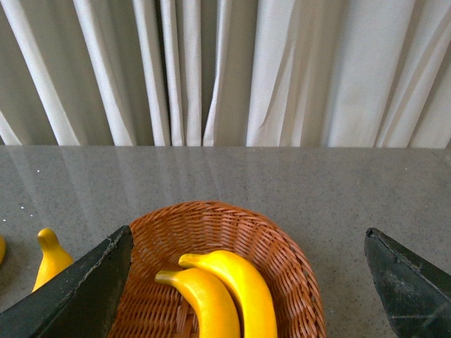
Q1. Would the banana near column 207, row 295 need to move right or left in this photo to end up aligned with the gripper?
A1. right

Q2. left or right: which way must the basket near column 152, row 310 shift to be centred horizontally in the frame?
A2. right

